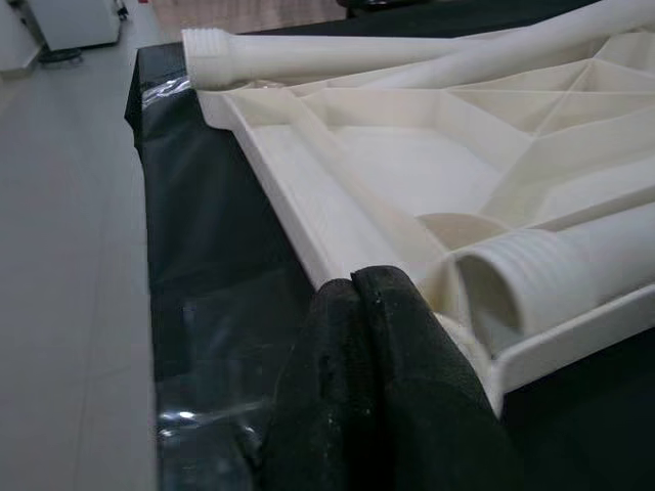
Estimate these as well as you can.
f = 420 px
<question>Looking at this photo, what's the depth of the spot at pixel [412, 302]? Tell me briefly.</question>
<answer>About 76 millimetres.</answer>
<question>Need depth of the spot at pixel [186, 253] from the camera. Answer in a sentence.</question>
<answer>The spot at pixel [186, 253] sits about 256 millimetres away.</answer>
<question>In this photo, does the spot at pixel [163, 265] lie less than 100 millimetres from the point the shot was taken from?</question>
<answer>no</answer>
